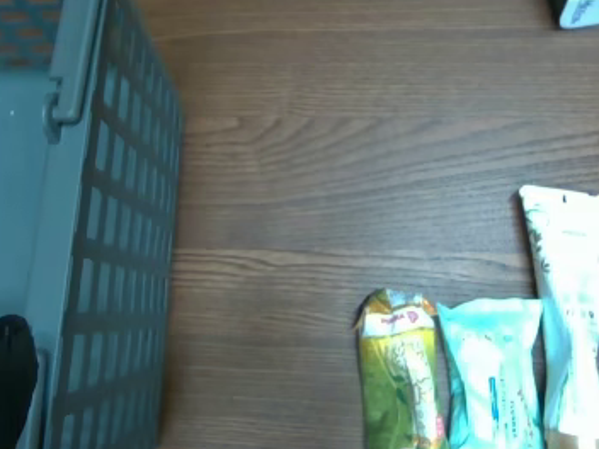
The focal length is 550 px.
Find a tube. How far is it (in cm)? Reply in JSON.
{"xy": [565, 213], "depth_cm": 45.3}
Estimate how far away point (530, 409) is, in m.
0.408
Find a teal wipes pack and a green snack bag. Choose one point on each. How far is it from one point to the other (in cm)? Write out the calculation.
Teal wipes pack: at (490, 327), depth: about 42.9 cm
Green snack bag: at (395, 323), depth: about 42.0 cm
Difference in the image plane: about 7.6 cm
Depth difference = 42.9 - 42.0 = 0.9 cm
Distance = sqrt(difference in the image plane^2 + depth difference^2) = sqrt(7.6^2 + 0.9^2) = 7.7 cm
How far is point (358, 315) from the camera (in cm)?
46.4
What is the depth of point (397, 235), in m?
0.480
